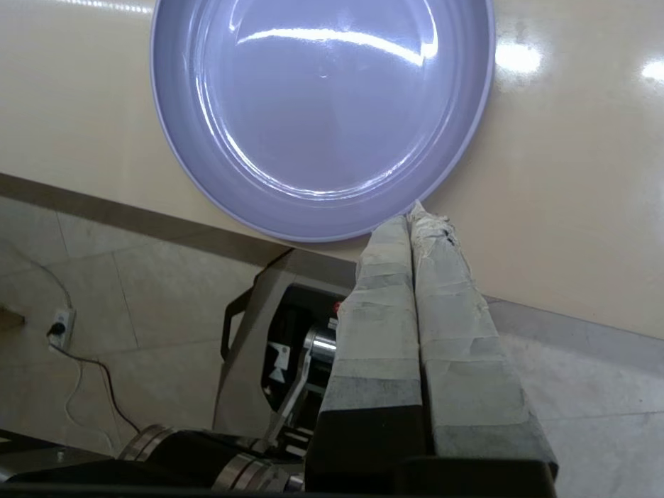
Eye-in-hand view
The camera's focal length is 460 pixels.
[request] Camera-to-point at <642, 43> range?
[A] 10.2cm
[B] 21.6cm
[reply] B
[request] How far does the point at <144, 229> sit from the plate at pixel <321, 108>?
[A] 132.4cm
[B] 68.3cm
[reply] A
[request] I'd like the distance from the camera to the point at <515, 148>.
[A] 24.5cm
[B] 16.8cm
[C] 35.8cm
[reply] A
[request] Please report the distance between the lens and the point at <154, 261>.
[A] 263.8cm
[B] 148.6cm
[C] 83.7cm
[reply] B
